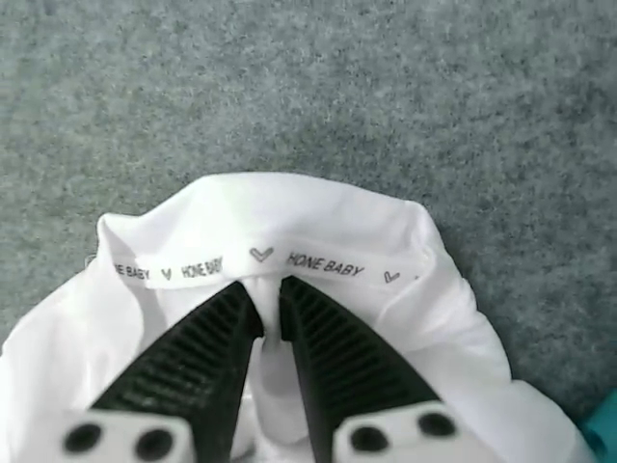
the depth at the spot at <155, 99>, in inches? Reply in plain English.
Looks like 6.4in.

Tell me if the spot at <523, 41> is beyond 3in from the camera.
Yes

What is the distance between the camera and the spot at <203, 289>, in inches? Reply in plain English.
Estimated at 5.4in.

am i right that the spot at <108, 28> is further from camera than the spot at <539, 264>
Yes

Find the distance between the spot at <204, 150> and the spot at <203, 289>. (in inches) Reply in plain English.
I'd say 2.1in.

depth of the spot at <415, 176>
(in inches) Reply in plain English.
About 5.8in.

